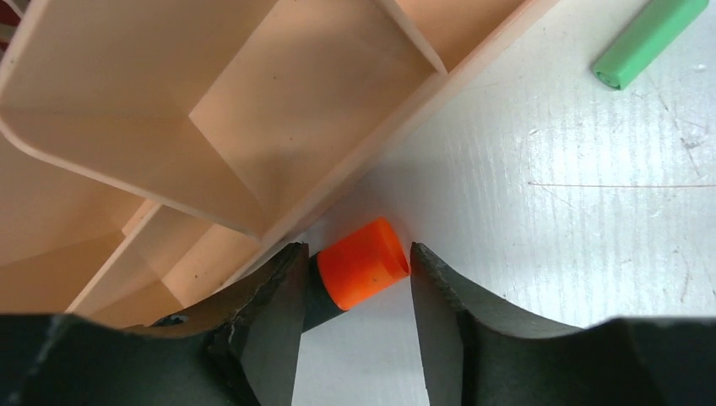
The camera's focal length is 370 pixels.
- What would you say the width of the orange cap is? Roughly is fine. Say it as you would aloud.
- thirty-four millimetres
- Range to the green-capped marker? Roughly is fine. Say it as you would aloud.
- one hundred twelve millimetres
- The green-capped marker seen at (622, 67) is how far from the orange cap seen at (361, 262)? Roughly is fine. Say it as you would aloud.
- one hundred eight millimetres
